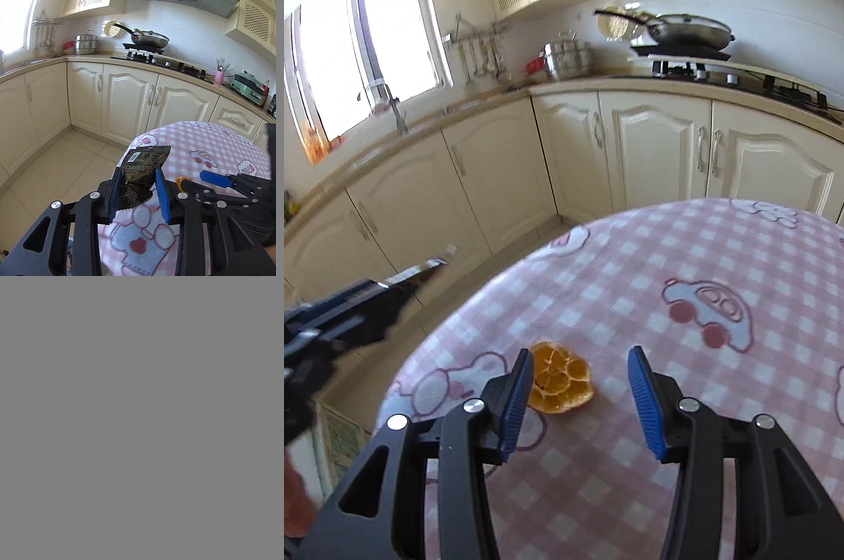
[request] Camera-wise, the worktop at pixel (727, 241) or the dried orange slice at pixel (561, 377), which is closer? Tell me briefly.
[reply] The dried orange slice is closest.
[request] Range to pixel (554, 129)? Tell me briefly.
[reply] It's roughly 41 in from the lens.
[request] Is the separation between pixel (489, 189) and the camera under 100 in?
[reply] Yes.
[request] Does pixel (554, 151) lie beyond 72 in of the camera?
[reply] No.
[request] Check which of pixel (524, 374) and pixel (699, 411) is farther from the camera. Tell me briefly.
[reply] Pixel (524, 374) is the more distant one.
